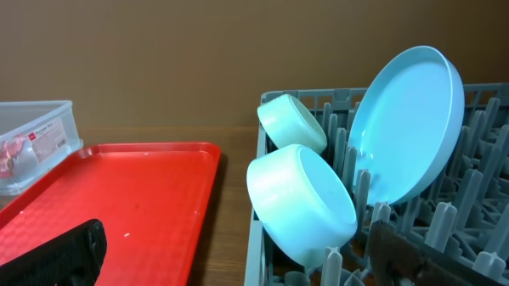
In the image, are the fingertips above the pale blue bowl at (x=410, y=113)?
no

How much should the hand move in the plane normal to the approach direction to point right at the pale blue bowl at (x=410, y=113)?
right by 0.200m / down by 0.040m

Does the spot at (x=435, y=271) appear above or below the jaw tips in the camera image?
below

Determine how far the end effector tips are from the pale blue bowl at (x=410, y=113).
0.305m

